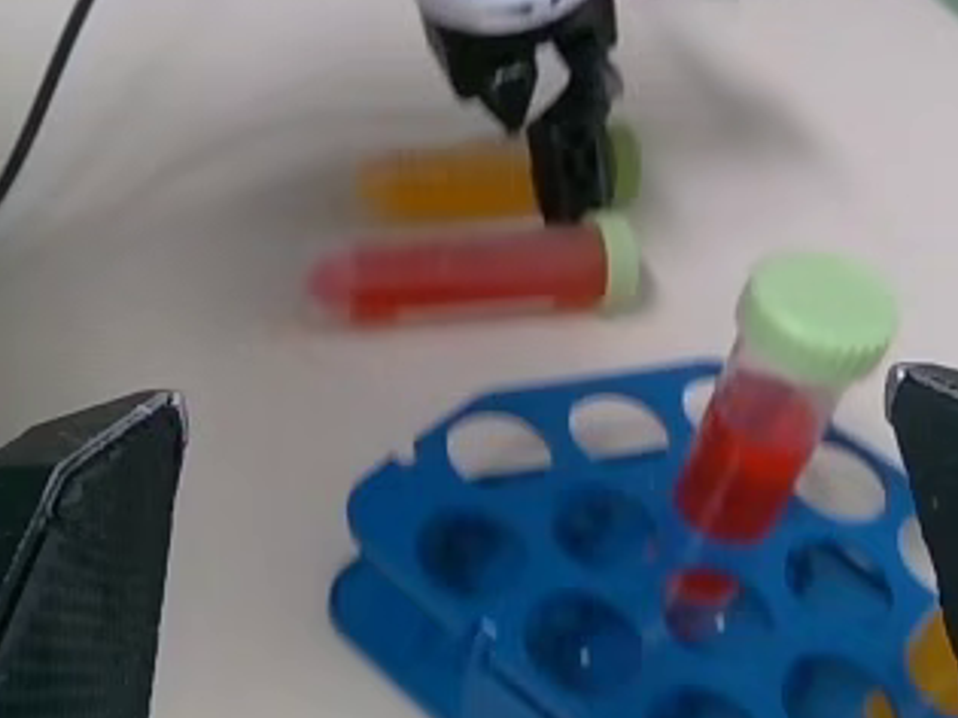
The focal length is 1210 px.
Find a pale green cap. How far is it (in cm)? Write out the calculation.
Location: (816, 311)
Endpoints: (748, 283), (884, 351)
Span in pixels = √((884 − 748)² + (351 − 283)²) = 152 px
True span ≈ 3.1 cm
Distance from the camera = focal length × true span / span in pixels = 1210 × 3.1 / 152 = 24.7 cm
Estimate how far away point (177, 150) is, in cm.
44.5
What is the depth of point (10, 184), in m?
0.417
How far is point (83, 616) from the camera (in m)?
0.075
